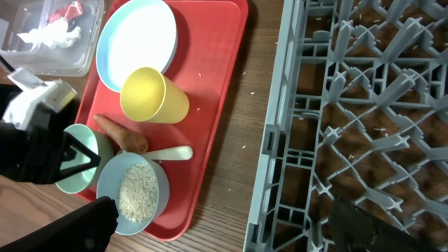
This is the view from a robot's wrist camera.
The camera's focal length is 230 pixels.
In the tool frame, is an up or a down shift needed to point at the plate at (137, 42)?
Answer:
up
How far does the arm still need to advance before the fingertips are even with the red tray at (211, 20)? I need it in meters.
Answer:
0.346
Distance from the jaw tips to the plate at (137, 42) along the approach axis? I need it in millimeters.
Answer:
382
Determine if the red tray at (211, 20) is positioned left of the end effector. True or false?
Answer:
True.
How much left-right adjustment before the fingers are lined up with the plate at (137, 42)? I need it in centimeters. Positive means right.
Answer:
-16.2
